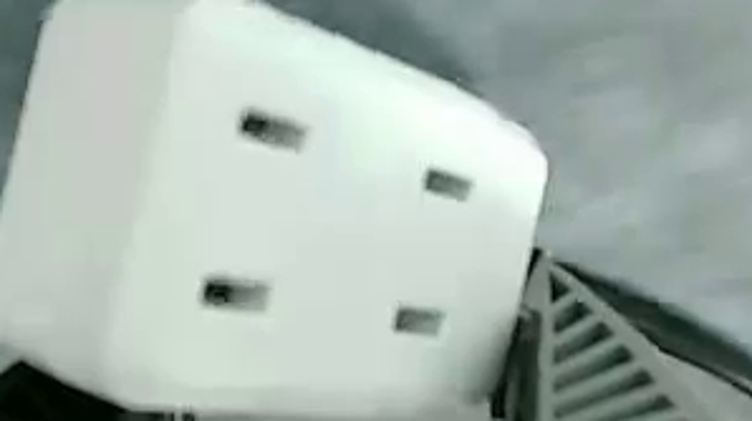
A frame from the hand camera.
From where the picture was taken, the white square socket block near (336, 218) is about 10.2 cm away.
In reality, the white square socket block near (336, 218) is 3.4 cm wide.
